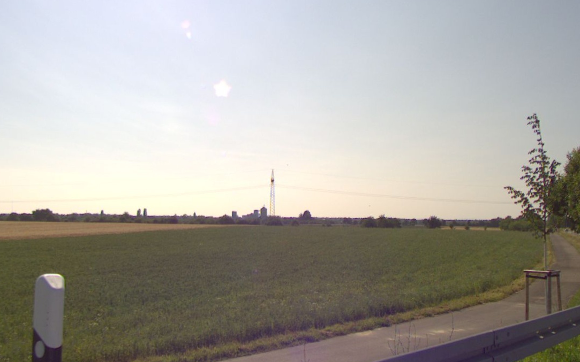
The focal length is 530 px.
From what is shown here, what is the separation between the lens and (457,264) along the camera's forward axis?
42.9m

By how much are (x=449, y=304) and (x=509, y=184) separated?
1099 centimetres

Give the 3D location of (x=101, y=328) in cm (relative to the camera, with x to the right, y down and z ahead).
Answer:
(-553, 414, 1486)

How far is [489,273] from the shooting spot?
34.3m

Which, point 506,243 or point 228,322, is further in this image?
point 506,243

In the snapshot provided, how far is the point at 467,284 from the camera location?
28.1m

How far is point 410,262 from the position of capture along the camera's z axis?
4193 cm

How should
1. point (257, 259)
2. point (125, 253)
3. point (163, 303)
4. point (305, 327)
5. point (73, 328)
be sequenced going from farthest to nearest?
point (125, 253), point (257, 259), point (163, 303), point (305, 327), point (73, 328)

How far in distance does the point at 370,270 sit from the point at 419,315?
47.1 ft

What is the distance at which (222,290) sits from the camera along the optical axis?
23.4 m

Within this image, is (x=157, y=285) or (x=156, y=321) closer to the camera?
(x=156, y=321)

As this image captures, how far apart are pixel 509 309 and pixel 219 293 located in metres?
12.3

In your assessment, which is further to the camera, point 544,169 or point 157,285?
point 157,285

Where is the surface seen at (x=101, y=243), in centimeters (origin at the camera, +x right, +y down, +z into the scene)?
(-2345, 749, 6403)

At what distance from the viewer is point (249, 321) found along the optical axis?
648 inches

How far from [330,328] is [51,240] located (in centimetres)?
6169

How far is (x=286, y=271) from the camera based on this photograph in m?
33.2

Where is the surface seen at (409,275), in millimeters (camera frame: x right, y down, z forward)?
(7230, 5592, 32826)

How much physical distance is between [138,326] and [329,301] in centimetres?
914

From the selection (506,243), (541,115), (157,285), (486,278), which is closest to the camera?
(541,115)

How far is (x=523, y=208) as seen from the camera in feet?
43.5

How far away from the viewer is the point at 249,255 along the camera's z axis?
48.9m

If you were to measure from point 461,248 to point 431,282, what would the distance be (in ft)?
113
